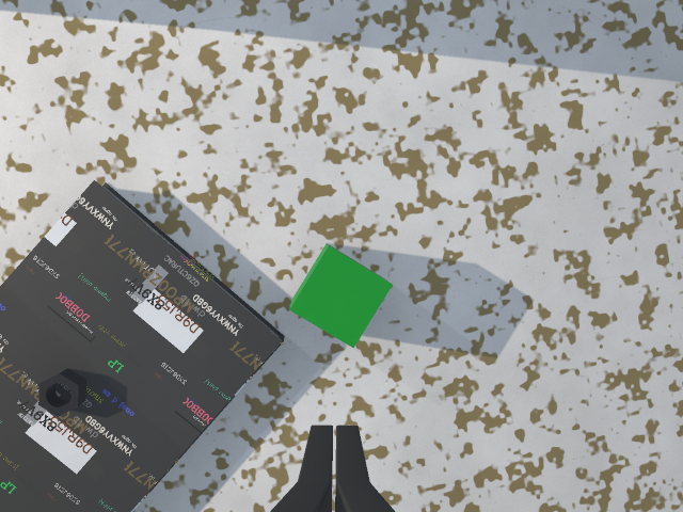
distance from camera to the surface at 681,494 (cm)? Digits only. 32.5
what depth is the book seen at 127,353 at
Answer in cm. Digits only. 28.3
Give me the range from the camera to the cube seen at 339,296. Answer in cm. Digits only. 26.8
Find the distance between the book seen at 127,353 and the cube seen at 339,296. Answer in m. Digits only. 0.117
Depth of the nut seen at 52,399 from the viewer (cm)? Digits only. 27.7
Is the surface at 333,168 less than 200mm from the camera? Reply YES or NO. NO
